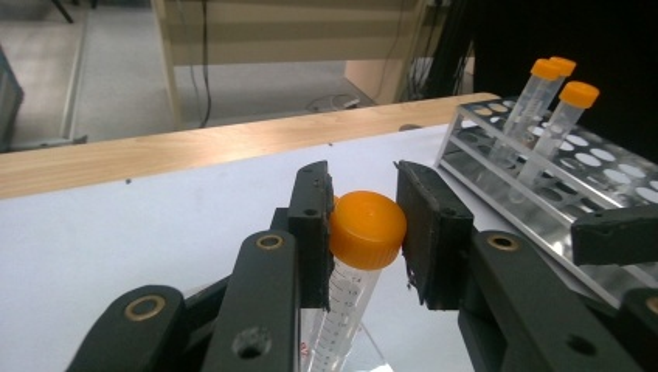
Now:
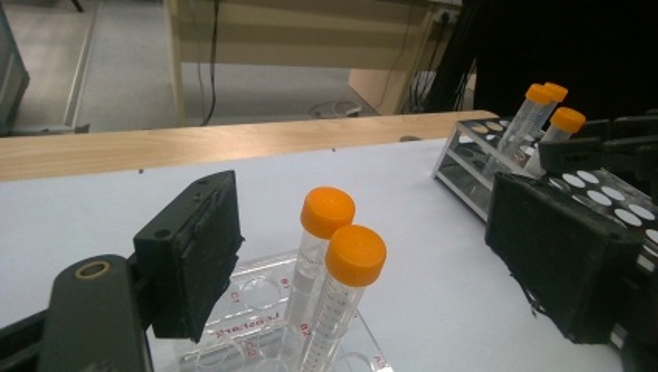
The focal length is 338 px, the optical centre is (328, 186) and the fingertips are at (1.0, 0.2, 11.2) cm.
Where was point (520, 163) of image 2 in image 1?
[529, 145]
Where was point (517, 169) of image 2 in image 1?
[526, 151]
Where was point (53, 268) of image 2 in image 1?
[36, 294]
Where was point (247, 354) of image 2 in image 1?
out of view
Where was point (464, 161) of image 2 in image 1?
[468, 147]
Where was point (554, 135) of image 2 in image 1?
[565, 112]
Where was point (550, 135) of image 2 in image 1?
[560, 113]
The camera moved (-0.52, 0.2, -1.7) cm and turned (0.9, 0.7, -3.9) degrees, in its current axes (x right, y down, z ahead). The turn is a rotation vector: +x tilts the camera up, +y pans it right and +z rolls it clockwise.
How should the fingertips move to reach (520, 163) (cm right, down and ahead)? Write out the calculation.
Same point in image 1: (529, 145)
Lens distortion: small
Corrected for the turn = (529, 145) rotated by (-0.9, -0.7, 3.9) degrees = (525, 164)
Disparity in x = 525 - 520 = 5 px, too small to triangulate
Depth by eye: about 30.1 cm
Right of the camera = (x - centre x) * depth / focal length = (520 - 328) * 30.1 / 338 = 17.1 cm
Down from the camera = (y - centre y) * depth / focal length = (163 - 186) * 30.1 / 338 = -2.0 cm
Offset = (right, down, depth) - fingertips = (17.1, -2.0, 30.1) - (1.0, 0.2, 11.2) = (16.1, -2.2, 18.9) cm
Would closing now pinch that exact spot? no
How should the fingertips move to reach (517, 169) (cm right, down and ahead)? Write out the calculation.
Same point in image 1: (526, 151)
Lens distortion: small
Corrected for the turn = (526, 151) rotated by (-0.9, -0.7, 3.9) degrees = (522, 170)
Disparity in x = 522 - 517 = 5 px, too small to triangulate
Depth by eye: about 29.7 cm
Right of the camera = (x - centre x) * depth / focal length = (517 - 328) * 29.7 / 338 = 16.6 cm
Down from the camera = (y - centre y) * depth / focal length = (169 - 186) * 29.7 / 338 = -1.5 cm
Offset = (right, down, depth) - fingertips = (16.6, -1.5, 29.7) - (1.0, 0.2, 11.2) = (15.6, -1.7, 18.5) cm
Would closing now pinch that exact spot? no
